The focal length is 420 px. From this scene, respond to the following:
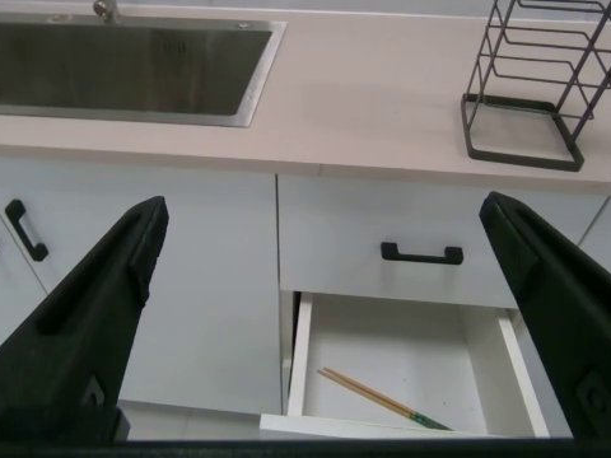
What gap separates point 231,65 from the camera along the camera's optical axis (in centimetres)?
82.6

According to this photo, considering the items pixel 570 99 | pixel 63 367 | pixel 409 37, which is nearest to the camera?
pixel 63 367

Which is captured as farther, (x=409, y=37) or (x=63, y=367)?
(x=409, y=37)

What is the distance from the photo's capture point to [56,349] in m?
0.074

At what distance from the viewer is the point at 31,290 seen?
2.173 feet

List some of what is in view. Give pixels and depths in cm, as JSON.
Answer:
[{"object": "open drawer", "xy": [302, 364], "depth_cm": 57.0}]

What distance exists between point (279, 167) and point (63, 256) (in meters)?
0.373

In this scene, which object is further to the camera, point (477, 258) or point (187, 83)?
point (187, 83)

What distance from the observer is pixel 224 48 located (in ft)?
2.645

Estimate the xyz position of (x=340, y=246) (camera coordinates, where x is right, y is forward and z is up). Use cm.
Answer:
(4.5, 54.2, -2.2)

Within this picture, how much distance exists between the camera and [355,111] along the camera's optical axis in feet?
1.781

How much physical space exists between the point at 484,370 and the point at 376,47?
1.883 ft

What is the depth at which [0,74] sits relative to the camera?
88.4cm

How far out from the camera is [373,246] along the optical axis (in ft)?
1.769

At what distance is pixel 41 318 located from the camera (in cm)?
8.0

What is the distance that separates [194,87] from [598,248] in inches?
29.74

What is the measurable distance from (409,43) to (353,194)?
1.362 feet

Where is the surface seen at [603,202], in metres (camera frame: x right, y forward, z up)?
(0.337, 0.477, 0.029)
